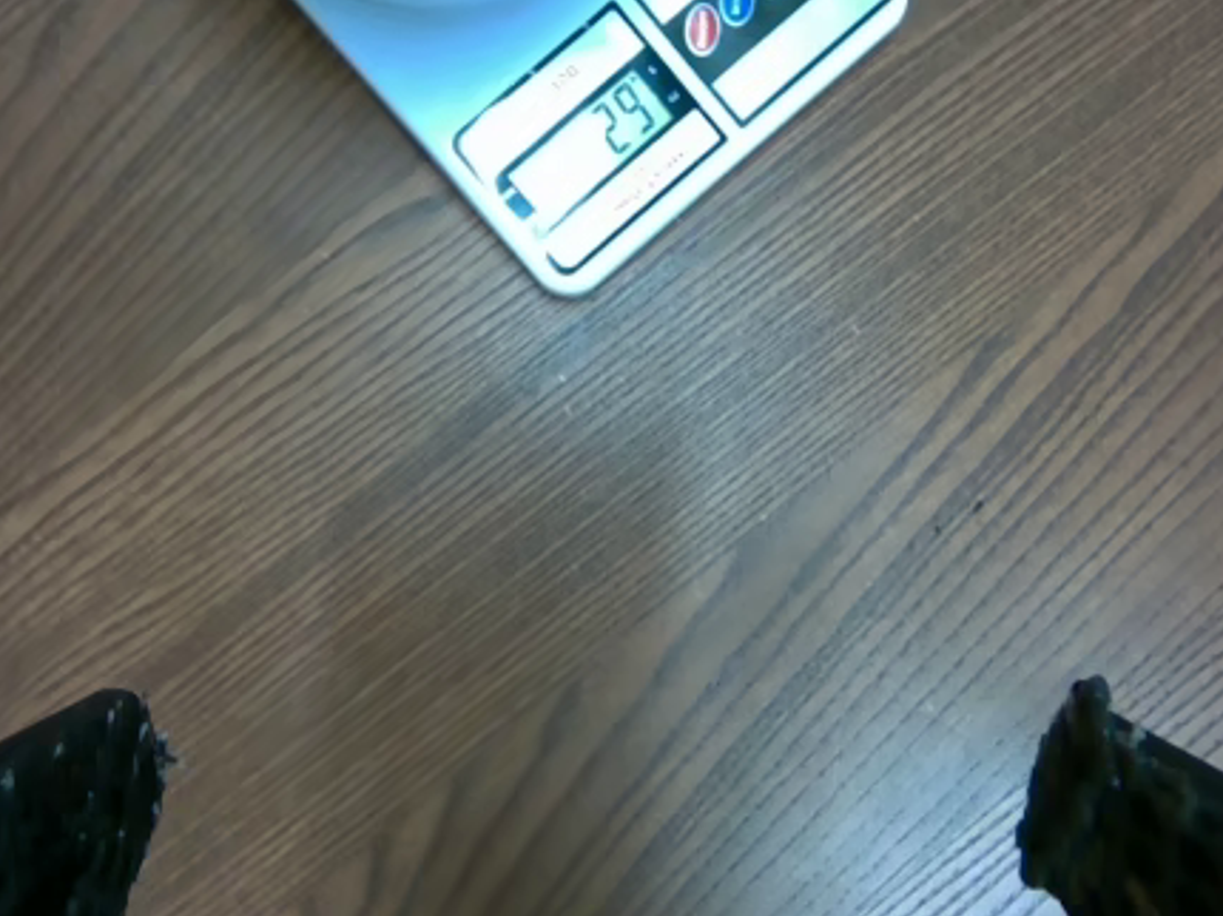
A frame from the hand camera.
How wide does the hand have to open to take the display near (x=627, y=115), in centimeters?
2.1cm

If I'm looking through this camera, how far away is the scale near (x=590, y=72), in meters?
0.286m

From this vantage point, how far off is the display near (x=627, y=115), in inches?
11.3in

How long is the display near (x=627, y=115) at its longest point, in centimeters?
5.3cm

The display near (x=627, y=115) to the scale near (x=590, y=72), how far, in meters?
0.017m

